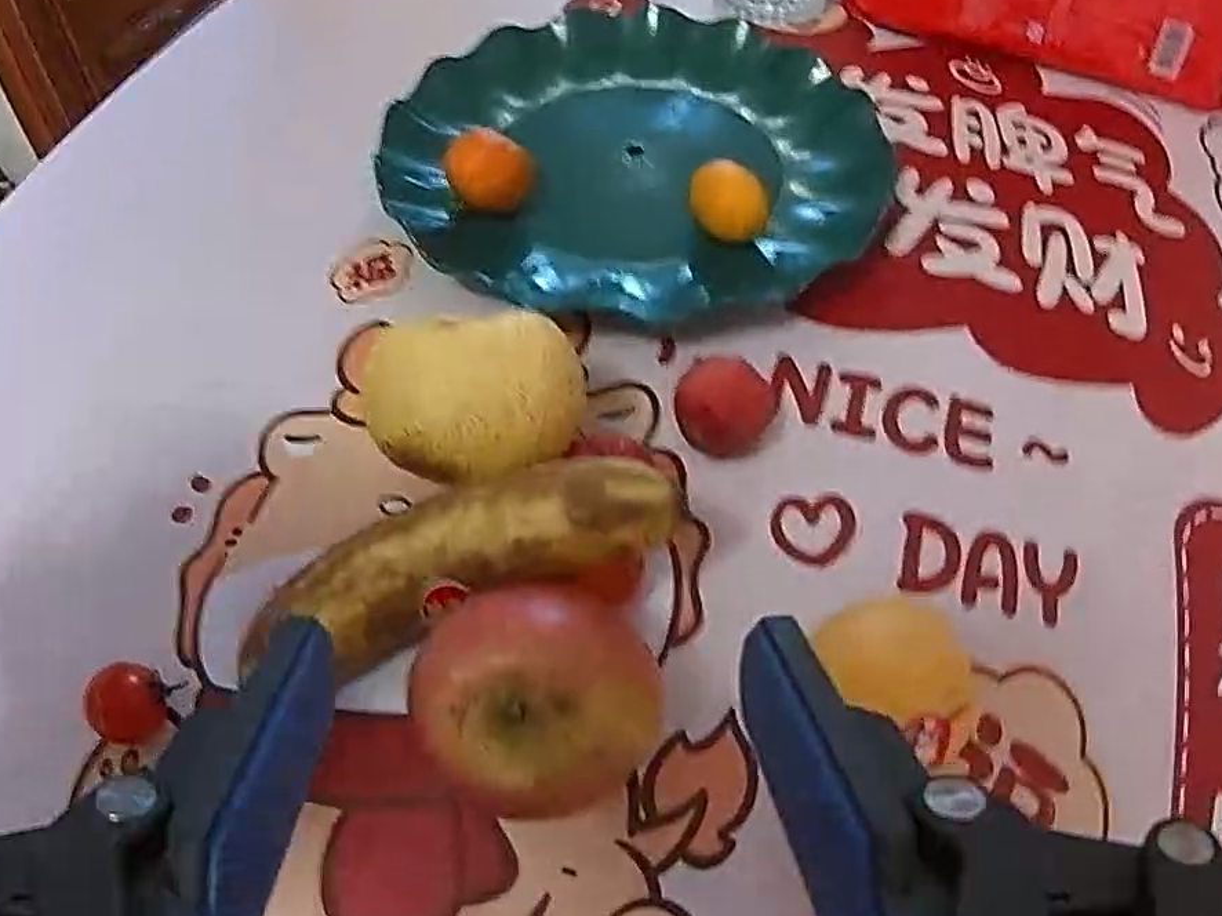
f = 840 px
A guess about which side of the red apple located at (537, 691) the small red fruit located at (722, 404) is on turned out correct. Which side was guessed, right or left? Right.
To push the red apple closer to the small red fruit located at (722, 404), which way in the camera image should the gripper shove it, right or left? Right.
